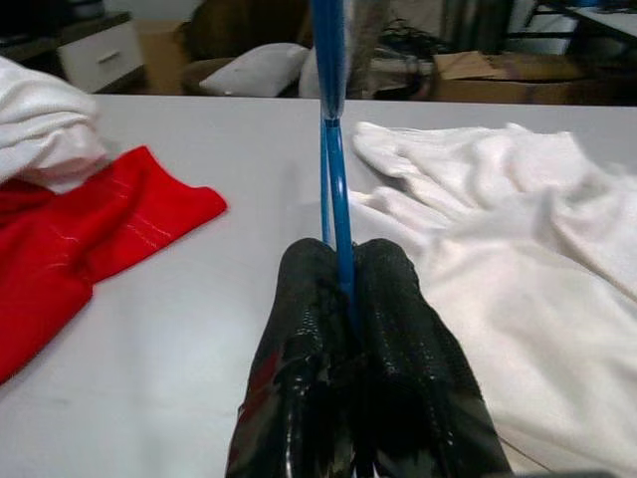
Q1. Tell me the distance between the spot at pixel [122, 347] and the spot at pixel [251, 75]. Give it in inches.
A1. Measured point to point, the spot at pixel [122, 347] and the spot at pixel [251, 75] are 41.4 in apart.

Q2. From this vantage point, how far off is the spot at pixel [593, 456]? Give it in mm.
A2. The spot at pixel [593, 456] lies at roughly 149 mm from the camera.

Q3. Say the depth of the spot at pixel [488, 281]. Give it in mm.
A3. The distance from the camera to the spot at pixel [488, 281] is 215 mm.

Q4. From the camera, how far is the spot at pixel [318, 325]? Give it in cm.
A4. The depth of the spot at pixel [318, 325] is 6.4 cm.

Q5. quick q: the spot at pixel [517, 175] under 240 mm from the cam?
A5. no

